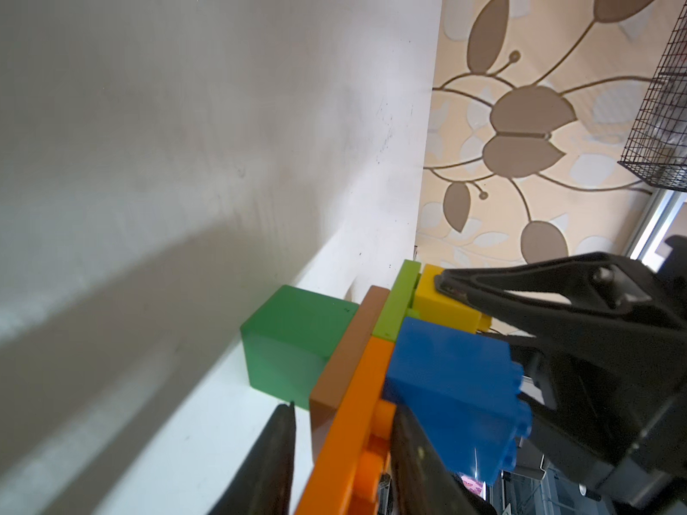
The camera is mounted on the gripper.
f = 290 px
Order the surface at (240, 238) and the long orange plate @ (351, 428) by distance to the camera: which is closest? Going with the long orange plate @ (351, 428).
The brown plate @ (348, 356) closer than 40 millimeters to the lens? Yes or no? No
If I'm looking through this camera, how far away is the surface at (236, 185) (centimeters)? Somewhere near 9 centimeters.
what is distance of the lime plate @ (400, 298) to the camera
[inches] 5 inches, roughly.
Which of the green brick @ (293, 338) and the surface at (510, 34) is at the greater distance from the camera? the surface at (510, 34)
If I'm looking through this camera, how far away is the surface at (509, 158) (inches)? That's 22 inches.
